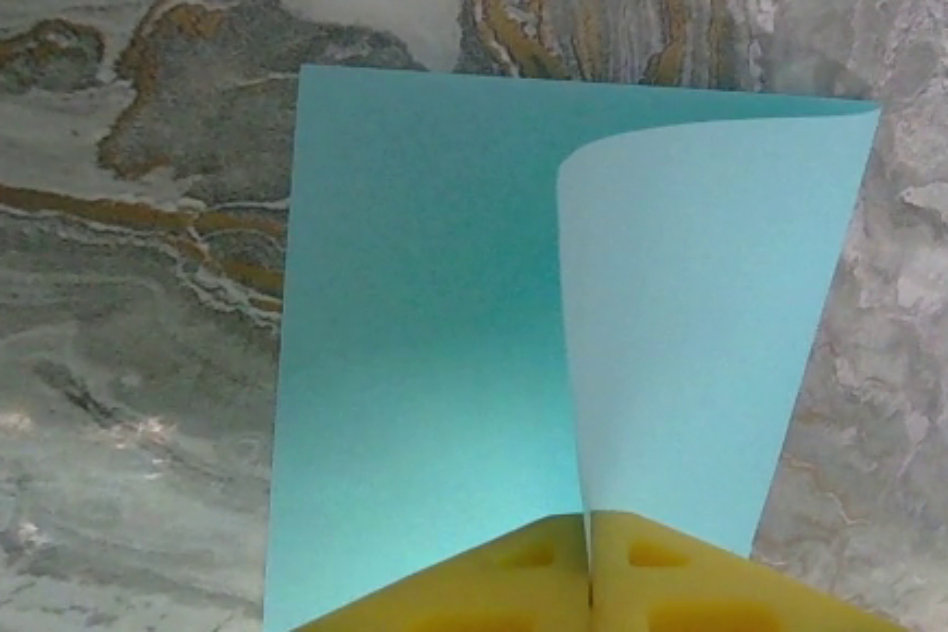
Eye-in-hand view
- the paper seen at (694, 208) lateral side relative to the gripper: right
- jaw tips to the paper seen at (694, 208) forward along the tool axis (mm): 50
